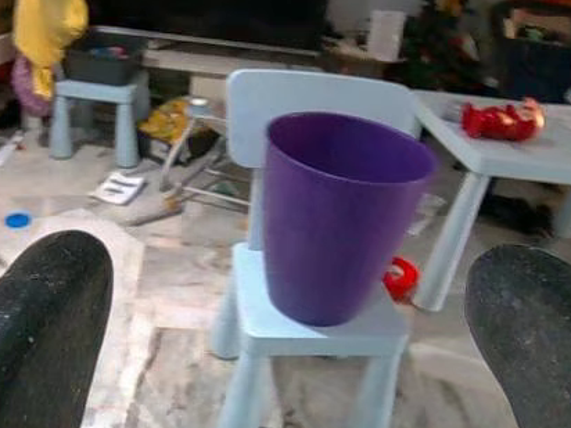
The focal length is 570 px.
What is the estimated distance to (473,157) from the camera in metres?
1.36

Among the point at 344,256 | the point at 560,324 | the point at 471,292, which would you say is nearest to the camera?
the point at 560,324

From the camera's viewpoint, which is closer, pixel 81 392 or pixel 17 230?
pixel 81 392

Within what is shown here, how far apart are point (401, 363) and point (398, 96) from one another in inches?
24.24

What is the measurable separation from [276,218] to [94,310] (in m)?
0.79

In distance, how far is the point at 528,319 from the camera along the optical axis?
8.5 cm

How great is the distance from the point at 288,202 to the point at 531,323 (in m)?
0.78

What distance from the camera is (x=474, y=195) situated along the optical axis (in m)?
1.38

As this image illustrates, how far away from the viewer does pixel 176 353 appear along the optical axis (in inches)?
48.20

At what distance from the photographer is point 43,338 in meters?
0.06

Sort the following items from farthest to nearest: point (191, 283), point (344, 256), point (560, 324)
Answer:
point (191, 283), point (344, 256), point (560, 324)

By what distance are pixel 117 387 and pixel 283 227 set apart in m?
0.53

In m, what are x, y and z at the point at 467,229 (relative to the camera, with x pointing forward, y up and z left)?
(1.408, -0.038, -0.443)

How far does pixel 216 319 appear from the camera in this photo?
124.2cm

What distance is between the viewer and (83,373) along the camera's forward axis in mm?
90

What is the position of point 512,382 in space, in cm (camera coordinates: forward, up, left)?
(8.9, -2.6, -3.5)

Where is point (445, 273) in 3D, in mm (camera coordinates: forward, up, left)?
(1452, -151, -401)

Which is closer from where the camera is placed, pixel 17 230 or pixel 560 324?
pixel 560 324

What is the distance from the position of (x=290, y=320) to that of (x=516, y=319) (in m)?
0.89

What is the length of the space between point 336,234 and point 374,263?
0.296ft

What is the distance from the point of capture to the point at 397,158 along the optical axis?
39.05 inches

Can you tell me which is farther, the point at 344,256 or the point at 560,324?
the point at 344,256

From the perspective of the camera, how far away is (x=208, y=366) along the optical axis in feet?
3.97
